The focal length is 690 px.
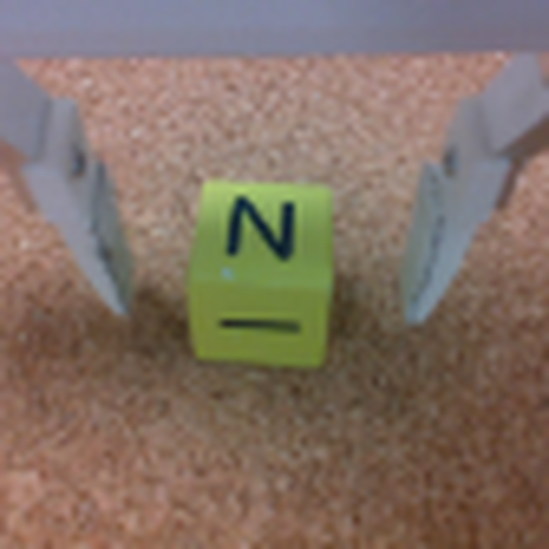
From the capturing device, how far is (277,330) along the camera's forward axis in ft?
0.564

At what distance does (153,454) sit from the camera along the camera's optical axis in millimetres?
171

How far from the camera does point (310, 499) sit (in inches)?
6.46

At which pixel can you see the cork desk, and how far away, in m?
(133, 441), 0.174 m

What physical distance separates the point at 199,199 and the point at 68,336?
6.4 centimetres

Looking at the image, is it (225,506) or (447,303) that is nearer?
(225,506)

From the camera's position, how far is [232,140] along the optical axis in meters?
0.249

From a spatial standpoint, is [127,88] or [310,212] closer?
[310,212]

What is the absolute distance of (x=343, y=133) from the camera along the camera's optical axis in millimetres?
251

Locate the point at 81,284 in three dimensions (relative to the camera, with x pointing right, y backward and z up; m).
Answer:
(-0.060, -0.207, -0.003)

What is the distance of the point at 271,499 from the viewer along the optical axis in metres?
0.164

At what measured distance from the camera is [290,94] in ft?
0.874

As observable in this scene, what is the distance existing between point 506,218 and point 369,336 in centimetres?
6.6

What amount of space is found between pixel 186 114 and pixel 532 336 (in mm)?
146

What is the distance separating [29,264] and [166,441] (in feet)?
0.249

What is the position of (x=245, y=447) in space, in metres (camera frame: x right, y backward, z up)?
(-0.009, -0.172, -0.043)

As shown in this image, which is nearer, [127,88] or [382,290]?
[382,290]

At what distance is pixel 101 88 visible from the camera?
26.8cm
